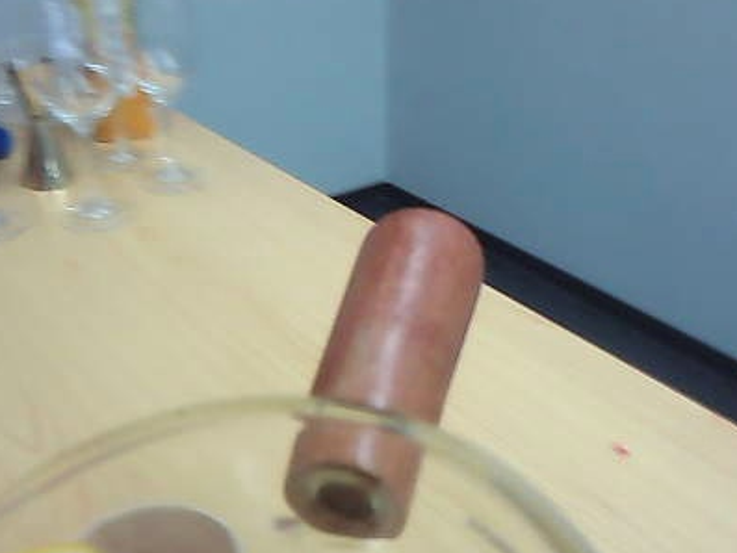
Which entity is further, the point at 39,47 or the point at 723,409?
the point at 723,409

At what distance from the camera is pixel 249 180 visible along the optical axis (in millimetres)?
924

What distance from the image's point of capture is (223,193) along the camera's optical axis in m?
0.893

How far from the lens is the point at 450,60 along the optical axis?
2231 mm

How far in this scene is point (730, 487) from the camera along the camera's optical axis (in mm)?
517

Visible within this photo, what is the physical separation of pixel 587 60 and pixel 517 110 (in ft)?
0.865

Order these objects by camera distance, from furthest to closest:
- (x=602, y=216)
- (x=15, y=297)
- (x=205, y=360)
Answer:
(x=602, y=216) > (x=15, y=297) > (x=205, y=360)

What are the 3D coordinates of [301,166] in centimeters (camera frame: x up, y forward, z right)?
(32.1, 245.7, -19.4)

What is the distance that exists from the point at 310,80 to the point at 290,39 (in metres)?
0.140

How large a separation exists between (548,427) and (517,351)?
92 mm

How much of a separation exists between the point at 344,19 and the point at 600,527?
202.5 centimetres

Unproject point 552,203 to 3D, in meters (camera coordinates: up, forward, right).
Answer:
(0.183, 2.099, 0.459)

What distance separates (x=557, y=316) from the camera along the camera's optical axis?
6.816 ft

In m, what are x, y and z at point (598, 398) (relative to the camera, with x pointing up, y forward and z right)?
(-0.086, 0.593, 0.163)

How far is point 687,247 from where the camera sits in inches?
71.33

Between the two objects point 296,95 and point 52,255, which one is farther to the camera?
point 296,95

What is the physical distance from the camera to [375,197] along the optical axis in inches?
105.61

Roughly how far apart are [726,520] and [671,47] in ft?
4.553

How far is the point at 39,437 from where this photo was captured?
0.549 meters

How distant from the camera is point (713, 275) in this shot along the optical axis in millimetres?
1783

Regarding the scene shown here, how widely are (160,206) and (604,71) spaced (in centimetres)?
126.7

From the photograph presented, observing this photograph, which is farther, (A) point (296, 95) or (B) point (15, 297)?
(A) point (296, 95)

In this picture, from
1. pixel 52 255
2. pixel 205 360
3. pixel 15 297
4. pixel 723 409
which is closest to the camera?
pixel 205 360
